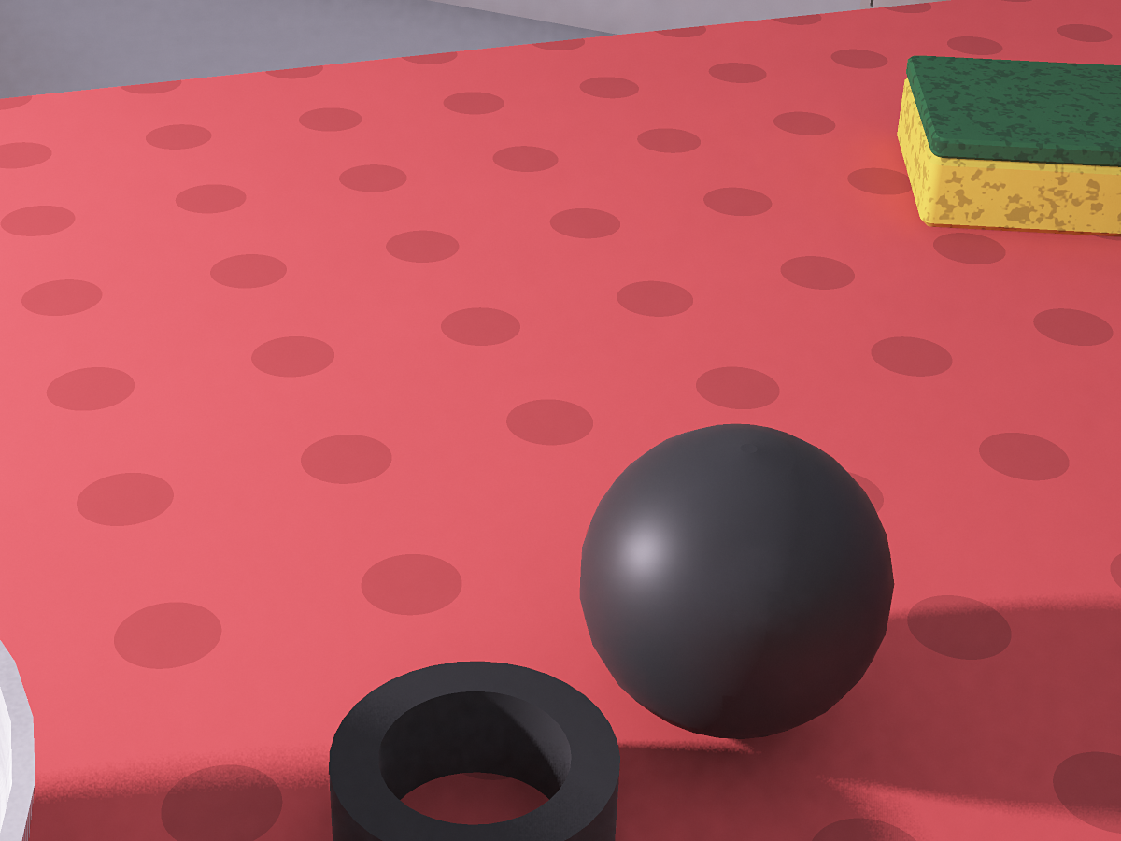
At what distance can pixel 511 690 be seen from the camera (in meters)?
0.299

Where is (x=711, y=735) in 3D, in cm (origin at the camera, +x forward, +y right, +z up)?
(30.6, 2.7, -5.6)

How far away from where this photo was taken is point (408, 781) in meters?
0.302

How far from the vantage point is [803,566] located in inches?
11.27

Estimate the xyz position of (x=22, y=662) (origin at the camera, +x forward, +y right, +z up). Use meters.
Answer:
(0.331, -0.104, -0.047)

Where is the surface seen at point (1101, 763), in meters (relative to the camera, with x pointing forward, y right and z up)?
(0.316, 0.100, -0.063)

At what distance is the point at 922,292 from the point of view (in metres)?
0.476

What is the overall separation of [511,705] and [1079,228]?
284mm

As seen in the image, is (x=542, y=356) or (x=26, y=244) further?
(x=26, y=244)

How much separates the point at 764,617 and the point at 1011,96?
0.295 metres

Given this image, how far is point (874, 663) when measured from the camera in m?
0.338

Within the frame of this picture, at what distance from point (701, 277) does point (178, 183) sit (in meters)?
0.164

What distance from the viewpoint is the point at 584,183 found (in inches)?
20.91

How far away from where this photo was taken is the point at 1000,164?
49.9 centimetres

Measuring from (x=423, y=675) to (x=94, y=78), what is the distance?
262.1 cm

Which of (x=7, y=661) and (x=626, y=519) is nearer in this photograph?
(x=7, y=661)

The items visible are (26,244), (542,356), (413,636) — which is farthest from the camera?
(26,244)

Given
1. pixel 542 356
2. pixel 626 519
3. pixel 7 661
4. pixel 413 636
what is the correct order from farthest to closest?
1. pixel 542 356
2. pixel 413 636
3. pixel 626 519
4. pixel 7 661

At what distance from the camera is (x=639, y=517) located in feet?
0.968

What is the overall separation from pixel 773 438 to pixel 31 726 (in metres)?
0.134

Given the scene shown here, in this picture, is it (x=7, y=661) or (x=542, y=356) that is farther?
(x=542, y=356)

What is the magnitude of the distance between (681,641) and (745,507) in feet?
0.082

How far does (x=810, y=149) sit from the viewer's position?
1.838 ft
